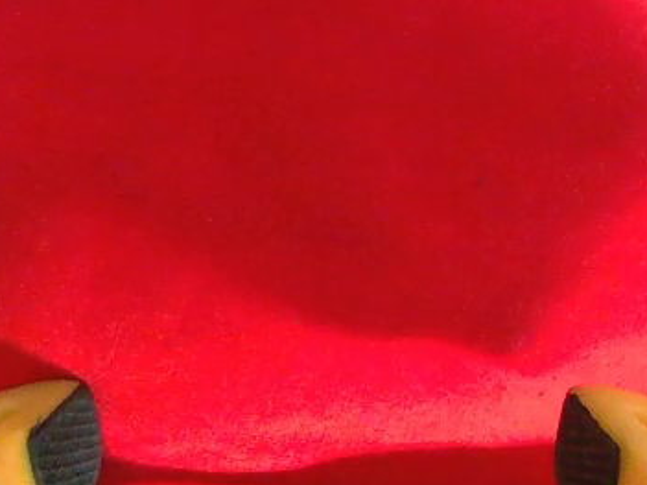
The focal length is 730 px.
The lateral move that lines the hand up with the red cloth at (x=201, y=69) is 16 mm left.
For the fingertips to be even with the red cloth, the arm must advance 17 mm.
